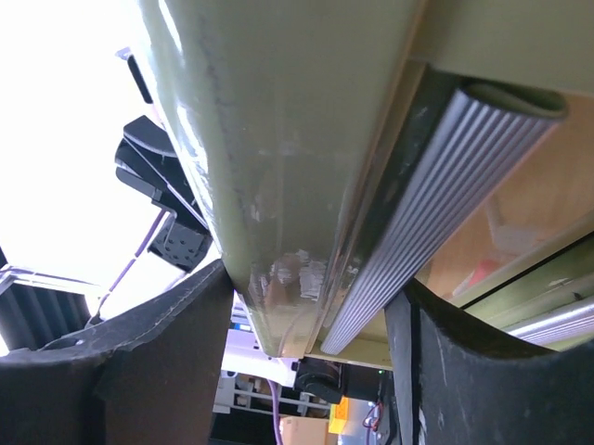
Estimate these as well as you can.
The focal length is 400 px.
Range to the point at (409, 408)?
around 9.5 centimetres
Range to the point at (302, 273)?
around 11.3 centimetres
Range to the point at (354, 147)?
around 6.6 centimetres
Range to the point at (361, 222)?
around 8.8 centimetres
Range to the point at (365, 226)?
around 9.0 centimetres
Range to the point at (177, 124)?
around 6.9 centimetres
